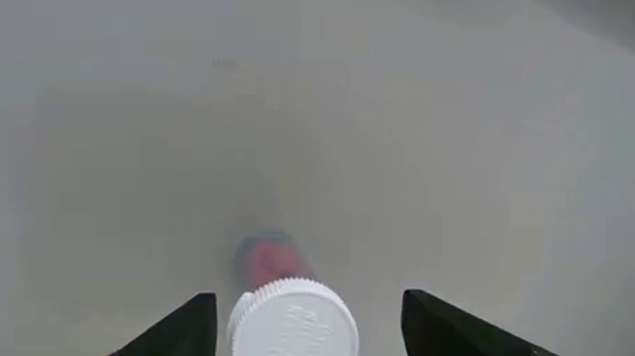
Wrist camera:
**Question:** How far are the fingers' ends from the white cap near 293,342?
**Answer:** 1.6 cm

